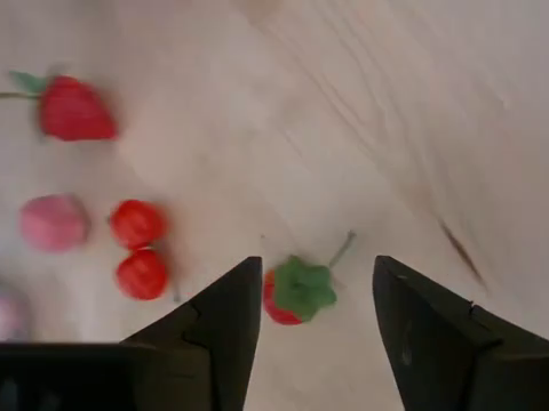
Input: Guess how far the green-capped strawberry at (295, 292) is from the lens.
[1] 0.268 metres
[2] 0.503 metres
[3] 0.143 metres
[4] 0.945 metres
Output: [3] 0.143 metres
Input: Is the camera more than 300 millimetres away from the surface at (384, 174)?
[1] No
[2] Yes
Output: [1] No
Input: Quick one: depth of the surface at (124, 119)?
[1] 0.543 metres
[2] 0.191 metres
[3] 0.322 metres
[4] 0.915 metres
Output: [2] 0.191 metres
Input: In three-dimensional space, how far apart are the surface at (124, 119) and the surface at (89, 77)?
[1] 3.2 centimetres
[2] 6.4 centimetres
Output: [1] 3.2 centimetres
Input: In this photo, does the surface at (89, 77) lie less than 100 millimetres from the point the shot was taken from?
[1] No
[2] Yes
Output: [1] No
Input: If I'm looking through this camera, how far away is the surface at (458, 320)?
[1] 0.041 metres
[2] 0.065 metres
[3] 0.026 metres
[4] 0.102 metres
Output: [2] 0.065 metres
